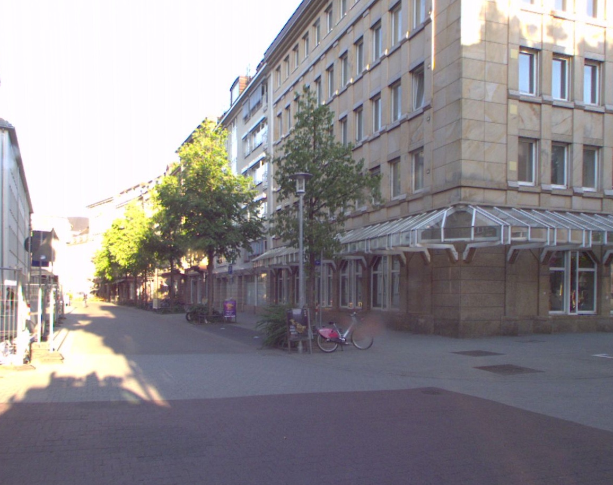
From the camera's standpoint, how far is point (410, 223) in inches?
728

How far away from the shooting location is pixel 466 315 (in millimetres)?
17503

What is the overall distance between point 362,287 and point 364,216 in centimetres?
309

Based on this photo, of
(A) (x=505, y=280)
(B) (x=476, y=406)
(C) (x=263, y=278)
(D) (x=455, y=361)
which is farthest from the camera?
(C) (x=263, y=278)

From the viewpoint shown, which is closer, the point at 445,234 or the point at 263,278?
the point at 445,234

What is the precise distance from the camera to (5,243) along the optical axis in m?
37.2

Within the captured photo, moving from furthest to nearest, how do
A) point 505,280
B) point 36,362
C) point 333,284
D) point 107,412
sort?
point 333,284
point 505,280
point 36,362
point 107,412

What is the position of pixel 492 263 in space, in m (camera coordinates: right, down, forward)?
(6.04, 0.80, 18.11)

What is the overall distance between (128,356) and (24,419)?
6.97 meters

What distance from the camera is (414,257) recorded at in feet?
65.2

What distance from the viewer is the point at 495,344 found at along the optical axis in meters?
15.3

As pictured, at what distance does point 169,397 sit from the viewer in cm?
732

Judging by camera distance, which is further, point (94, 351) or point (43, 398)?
point (94, 351)

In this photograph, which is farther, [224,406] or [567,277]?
[567,277]

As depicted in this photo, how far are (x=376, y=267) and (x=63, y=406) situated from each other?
17711 millimetres

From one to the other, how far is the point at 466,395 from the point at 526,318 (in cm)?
1143

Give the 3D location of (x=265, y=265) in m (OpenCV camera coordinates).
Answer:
(-2.60, 1.40, 30.51)

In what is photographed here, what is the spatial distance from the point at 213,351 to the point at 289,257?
1295cm

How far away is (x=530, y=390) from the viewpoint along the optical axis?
8832 mm

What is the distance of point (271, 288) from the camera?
33953 mm

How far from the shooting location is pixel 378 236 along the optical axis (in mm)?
19201

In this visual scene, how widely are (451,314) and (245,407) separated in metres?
12.3

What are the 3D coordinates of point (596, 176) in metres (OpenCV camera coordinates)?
(10.34, -2.22, 20.69)
